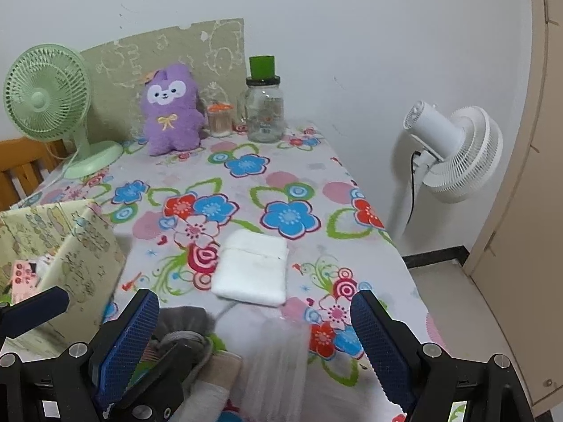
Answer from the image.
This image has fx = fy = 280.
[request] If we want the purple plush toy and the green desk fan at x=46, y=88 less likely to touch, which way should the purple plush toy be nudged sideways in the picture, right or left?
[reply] right
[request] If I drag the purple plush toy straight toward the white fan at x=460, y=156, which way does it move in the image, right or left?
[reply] right
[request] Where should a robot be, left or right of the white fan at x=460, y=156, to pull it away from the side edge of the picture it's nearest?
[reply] left
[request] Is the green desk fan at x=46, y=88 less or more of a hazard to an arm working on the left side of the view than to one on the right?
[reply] more
